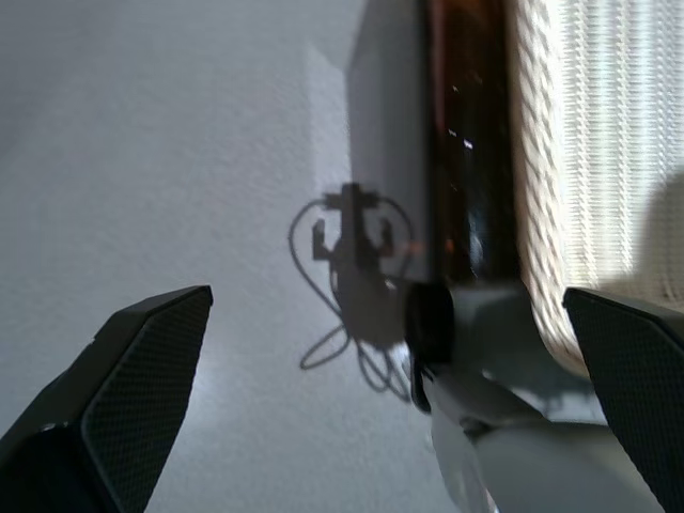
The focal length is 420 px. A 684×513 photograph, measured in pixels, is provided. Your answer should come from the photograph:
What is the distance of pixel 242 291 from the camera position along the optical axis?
60.8 cm

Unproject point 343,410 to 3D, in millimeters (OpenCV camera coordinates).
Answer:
(4, 217, 606)

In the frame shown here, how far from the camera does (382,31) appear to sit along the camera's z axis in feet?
1.894

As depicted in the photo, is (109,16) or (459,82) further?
(109,16)

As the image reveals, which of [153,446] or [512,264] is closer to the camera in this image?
[153,446]

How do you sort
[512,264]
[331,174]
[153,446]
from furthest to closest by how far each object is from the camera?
[331,174], [512,264], [153,446]

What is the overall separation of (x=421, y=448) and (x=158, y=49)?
0.691 meters

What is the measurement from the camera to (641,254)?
0.265 metres

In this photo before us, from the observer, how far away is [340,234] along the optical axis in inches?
23.35

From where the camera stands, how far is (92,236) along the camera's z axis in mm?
620

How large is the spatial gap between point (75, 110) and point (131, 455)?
2.289 ft

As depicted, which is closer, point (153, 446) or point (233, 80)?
point (153, 446)

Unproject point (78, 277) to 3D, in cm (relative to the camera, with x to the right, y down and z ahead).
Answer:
(-39.5, 2.4, 62.5)

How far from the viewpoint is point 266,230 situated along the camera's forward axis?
60.1 cm

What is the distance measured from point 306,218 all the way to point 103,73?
1.216 ft

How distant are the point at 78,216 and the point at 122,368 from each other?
66.0cm

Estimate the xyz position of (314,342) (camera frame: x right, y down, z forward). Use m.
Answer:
(-0.037, 0.116, 0.599)

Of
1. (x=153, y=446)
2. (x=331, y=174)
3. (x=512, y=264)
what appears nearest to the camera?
(x=153, y=446)

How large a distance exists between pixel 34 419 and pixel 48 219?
69.4cm

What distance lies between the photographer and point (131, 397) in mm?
73

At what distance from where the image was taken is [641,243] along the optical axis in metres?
0.265

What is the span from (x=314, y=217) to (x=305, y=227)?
0.063ft

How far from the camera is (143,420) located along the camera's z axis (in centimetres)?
7.6
